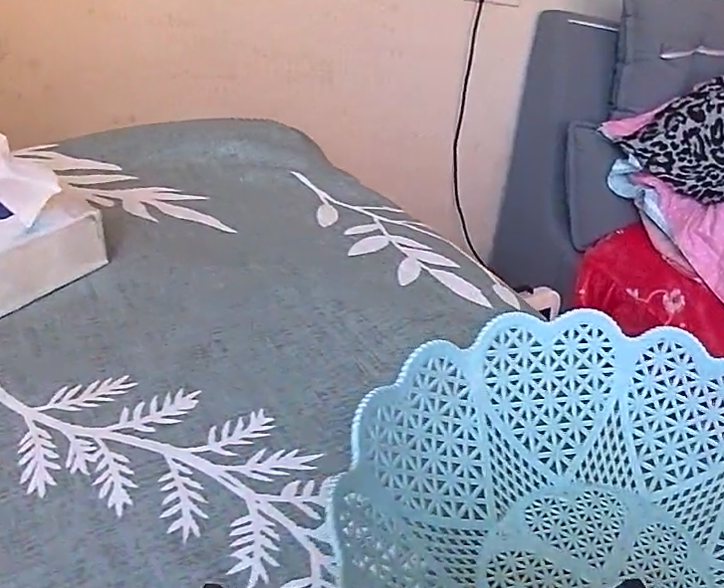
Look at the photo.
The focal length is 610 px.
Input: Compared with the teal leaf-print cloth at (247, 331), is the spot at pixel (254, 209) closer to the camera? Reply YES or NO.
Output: NO.
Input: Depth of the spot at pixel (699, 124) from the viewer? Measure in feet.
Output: 4.3 feet.
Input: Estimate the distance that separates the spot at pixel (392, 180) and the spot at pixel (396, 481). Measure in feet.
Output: 4.4 feet.
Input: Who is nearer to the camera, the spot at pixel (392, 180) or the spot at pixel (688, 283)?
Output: The spot at pixel (688, 283).
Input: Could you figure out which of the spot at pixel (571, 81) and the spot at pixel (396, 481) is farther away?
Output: The spot at pixel (571, 81).
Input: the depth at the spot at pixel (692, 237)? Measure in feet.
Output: 4.0 feet.
